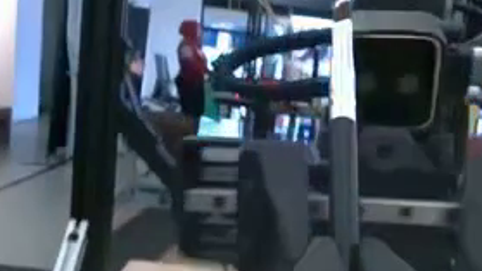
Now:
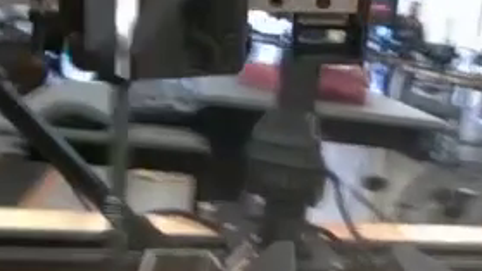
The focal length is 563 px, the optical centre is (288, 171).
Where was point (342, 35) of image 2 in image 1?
moved
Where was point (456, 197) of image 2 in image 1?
out of view
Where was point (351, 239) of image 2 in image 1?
out of view
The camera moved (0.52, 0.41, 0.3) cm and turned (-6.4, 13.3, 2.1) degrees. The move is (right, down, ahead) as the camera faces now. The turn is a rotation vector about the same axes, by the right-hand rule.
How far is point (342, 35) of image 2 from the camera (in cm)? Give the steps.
Same point in image 1: it moved, so can't triangulate
Estimated depth ≈ 24.5 cm
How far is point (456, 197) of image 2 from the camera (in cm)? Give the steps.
Same point in image 1: out of view, so can't triangulate
Estimated depth ≈ 295.5 cm
